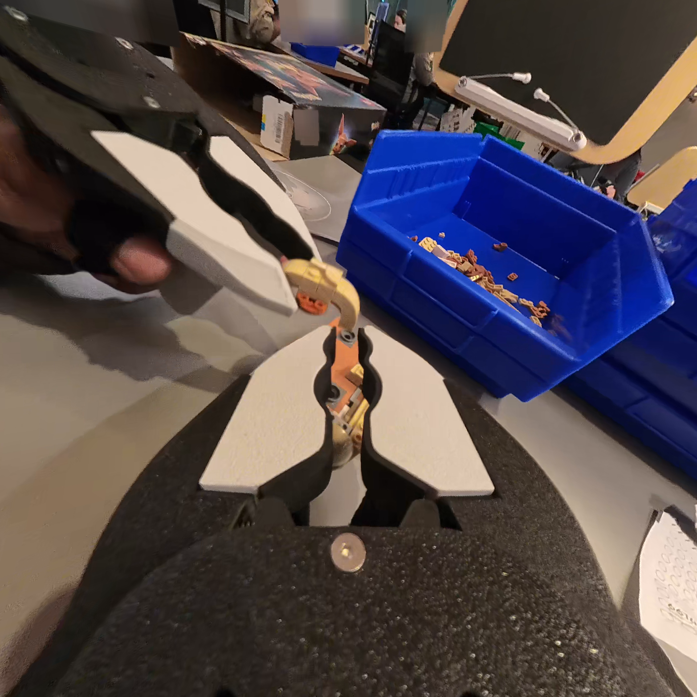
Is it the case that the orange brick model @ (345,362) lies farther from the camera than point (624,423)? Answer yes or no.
No
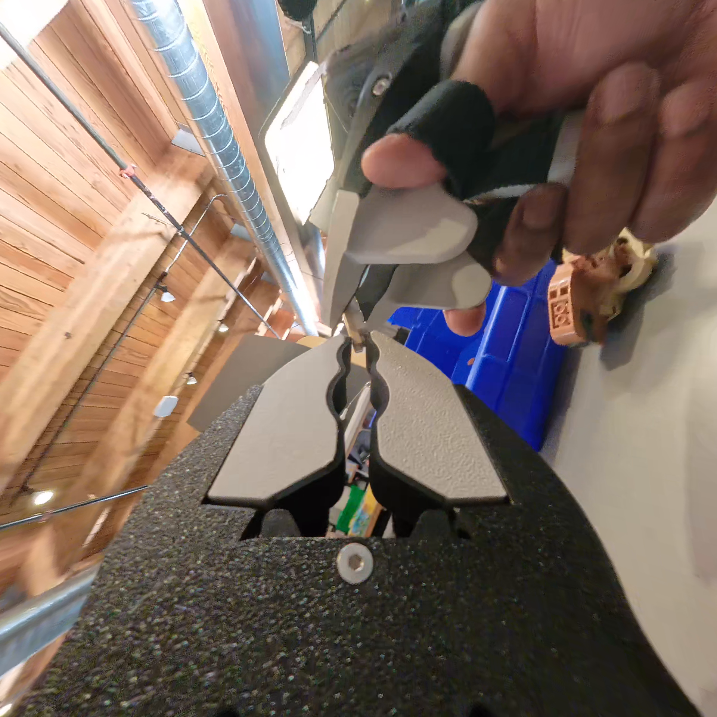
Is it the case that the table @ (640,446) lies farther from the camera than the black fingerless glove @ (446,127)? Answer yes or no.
Yes
